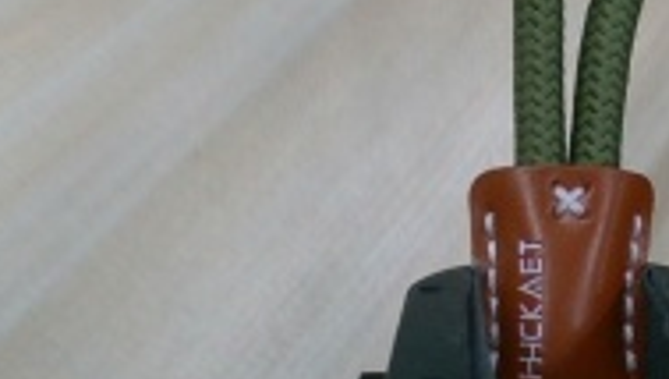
1. Is the spot at (143, 12) nearer the camera than the spot at (380, 341), or is it the reverse?
the spot at (380, 341)
2. Tell me how far into the scene the spot at (610, 129) sits, measured from the camera. Roughly is fine.
9 centimetres
3. Can you tell how far the spot at (614, 260) is from the camera? Roughly is fine.
9 centimetres
4. Give an estimate of the distance between the spot at (561, 221) and the spot at (143, 12). Roughly is fine.
13 centimetres
5. What's the camera depth reading for the spot at (561, 221)? Roughly is fine.
9 centimetres
6. What is the distance between the spot at (610, 129) and the spot at (380, 341), measured point to point? Roughly is fine.
7 centimetres
